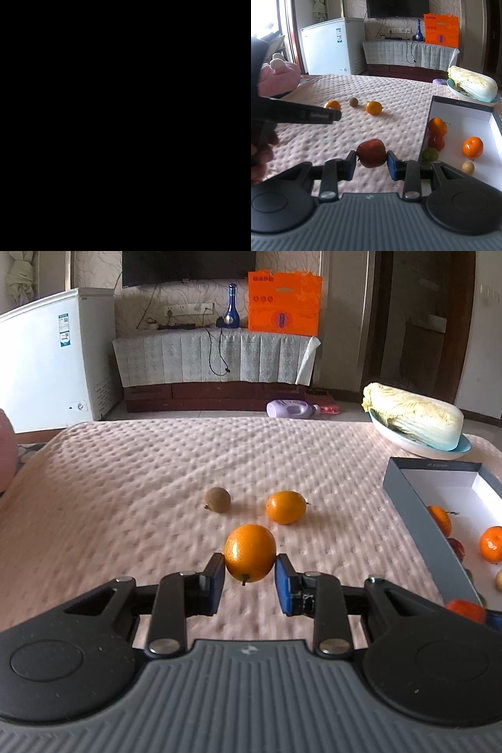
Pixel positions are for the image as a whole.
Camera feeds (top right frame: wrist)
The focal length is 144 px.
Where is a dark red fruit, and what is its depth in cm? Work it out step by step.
Position in the image: (371, 153)
Endpoints: (358, 159), (385, 148)
Size in the image = sqrt((385 - 358)^2 + (159 - 148)^2) = 29 px
True size: about 2.8 cm
Distance = focal length * true size / size in the image = 144 * 2.8 / 29 = 13.9 cm
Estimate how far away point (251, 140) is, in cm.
11.2
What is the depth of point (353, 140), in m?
0.28
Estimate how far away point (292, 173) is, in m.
0.07
